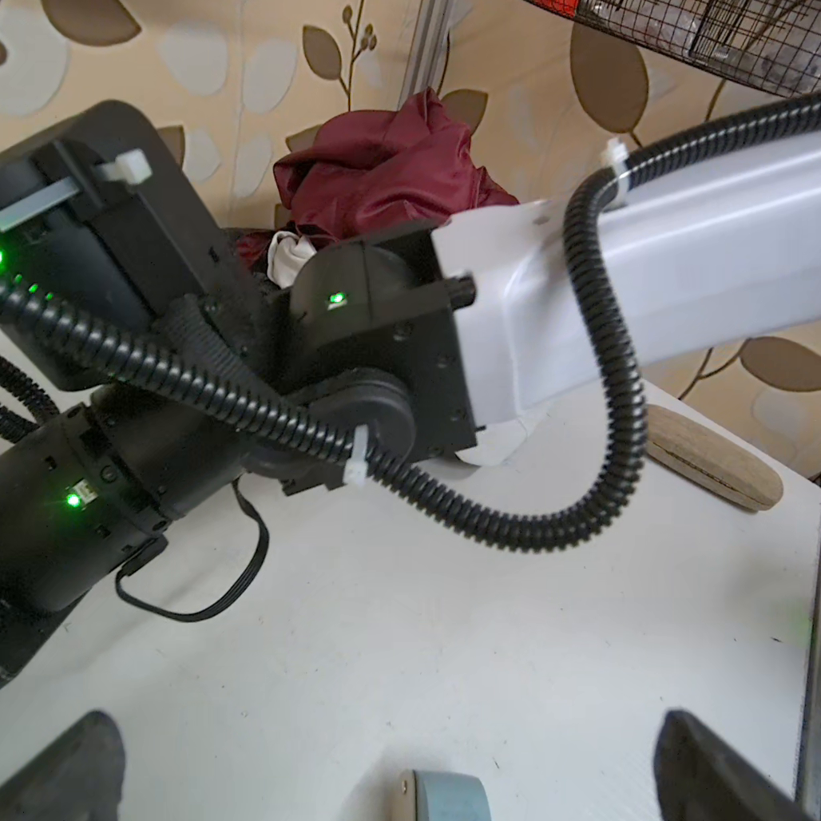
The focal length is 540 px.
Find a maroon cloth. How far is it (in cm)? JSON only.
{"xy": [385, 169], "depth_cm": 47.3}
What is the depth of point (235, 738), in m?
0.287
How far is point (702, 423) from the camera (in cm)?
63.0
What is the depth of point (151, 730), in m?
0.279
